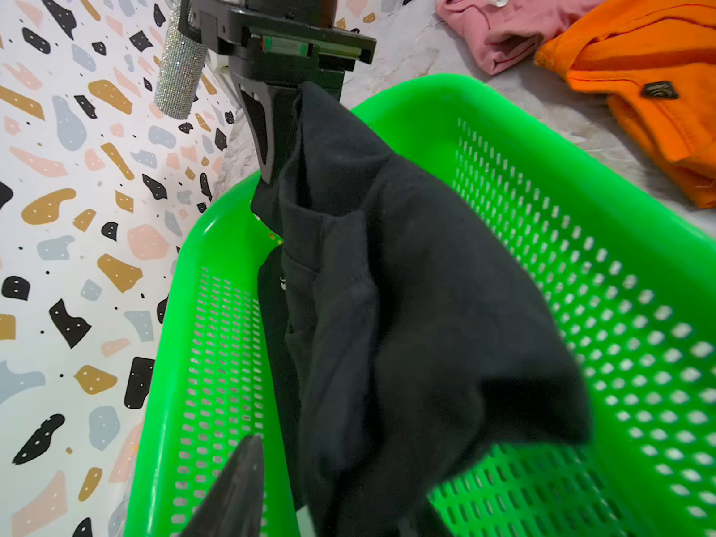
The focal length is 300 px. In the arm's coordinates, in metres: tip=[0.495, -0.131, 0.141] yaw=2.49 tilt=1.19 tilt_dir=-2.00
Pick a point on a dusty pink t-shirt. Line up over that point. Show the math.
Dusty pink t-shirt: at (503, 32)
Spot straight below the gripper: (417, 486)
Gap right in the image ≈ 0.177 m
Gap up in the image ≈ 0.374 m
Image right, in the arm's axes = (cos(yaw), sin(yaw)) = (cos(2.49), sin(2.49)) = (-0.795, 0.606)
Image up, in the arm's axes = (-sin(yaw), cos(yaw)) = (-0.606, -0.795)
Move = gap right × image right + gap up × image up = 0.177 × (-0.795, 0.606) + 0.374 × (-0.606, -0.795) = (-0.367, -0.190) m
Target = tip + move = (0.495, -0.131) + (-0.367, -0.190) = (0.128, -0.321) m
Length of the move = √((-0.367)² + (-0.190)²) = 0.413 m
Lined up before moving (within 0.02 m)? 0.413 ≥ 0.02, so no
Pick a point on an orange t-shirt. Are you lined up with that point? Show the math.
Orange t-shirt: at (664, 54)
Spot straight below the gripper: (417, 486)
Gap right in the image ≈ 0.249 m
Gap up in the image ≈ 0.257 m
Image right, in the arm's axes = (cos(yaw), sin(yaw)) = (cos(2.49), sin(2.49)) = (-0.795, 0.606)
Image up, in the arm's axes = (-sin(yaw), cos(yaw)) = (-0.606, -0.795)
Move = gap right × image right + gap up × image up = 0.249 × (-0.795, 0.606) + 0.257 × (-0.606, -0.795) = (-0.354, -0.053) m
Target = tip + move = (0.495, -0.131) + (-0.354, -0.053) = (0.141, -0.184) m
Length of the move = √((-0.354)² + (-0.053)²) = 0.358 m
Lined up (within 0.02 m)? 0.358 ≥ 0.02, so no
